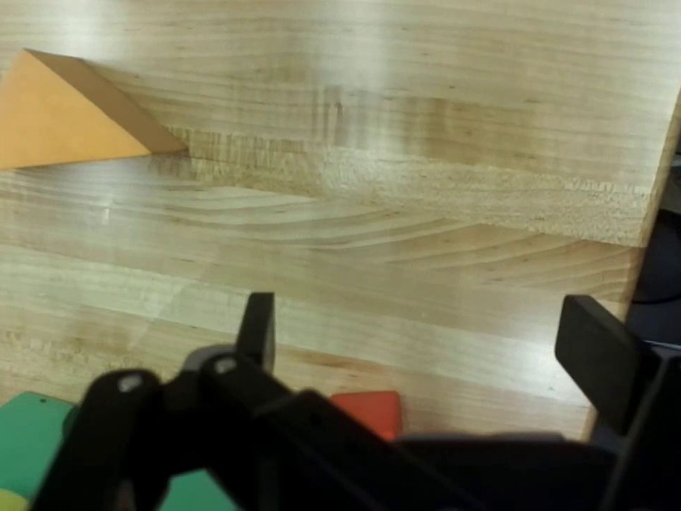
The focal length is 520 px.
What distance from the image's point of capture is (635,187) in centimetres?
23.1

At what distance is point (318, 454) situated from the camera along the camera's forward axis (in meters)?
0.081

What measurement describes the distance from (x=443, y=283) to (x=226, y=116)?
0.437ft

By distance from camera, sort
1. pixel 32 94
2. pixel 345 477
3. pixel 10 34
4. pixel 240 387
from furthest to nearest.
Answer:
pixel 10 34
pixel 32 94
pixel 240 387
pixel 345 477

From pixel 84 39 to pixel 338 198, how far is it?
0.486 ft

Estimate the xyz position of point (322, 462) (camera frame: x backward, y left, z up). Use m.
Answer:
(-0.080, 0.003, -0.032)

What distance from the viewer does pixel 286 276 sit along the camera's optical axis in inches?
10.50

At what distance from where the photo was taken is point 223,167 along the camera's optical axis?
258mm

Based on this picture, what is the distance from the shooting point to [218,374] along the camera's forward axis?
0.109 meters

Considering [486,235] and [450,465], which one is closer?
[450,465]

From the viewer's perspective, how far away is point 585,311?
5.79 inches

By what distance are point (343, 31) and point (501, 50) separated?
2.72 inches

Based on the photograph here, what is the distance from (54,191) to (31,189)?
0.014 m

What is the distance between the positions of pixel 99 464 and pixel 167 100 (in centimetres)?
20.9

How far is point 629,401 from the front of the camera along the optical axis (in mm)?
128

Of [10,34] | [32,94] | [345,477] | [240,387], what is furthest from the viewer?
[10,34]

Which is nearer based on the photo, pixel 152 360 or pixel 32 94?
pixel 32 94

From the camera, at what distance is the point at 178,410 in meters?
0.107

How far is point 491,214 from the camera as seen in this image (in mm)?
244

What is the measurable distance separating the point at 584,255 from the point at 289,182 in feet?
0.464

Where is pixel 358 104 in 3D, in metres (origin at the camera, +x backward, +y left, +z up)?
(-0.240, -0.008, 0.070)

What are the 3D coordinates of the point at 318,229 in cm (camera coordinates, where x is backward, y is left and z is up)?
(-25.8, 1.1, 1.3)
